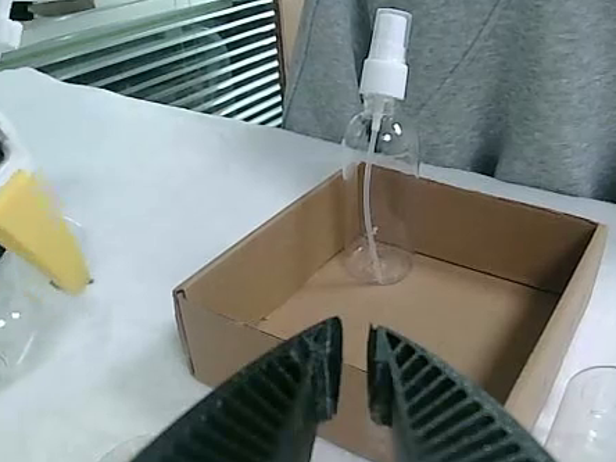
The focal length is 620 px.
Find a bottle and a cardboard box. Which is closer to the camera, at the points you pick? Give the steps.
Bottle: at (380, 138), depth ≈ 33.0 cm
Cardboard box: at (495, 293), depth ≈ 37.0 cm
Comparison: 33.0 < 37.0
Answer: bottle
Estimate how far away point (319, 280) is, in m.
0.371
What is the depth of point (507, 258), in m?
0.363
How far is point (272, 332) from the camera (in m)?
0.331
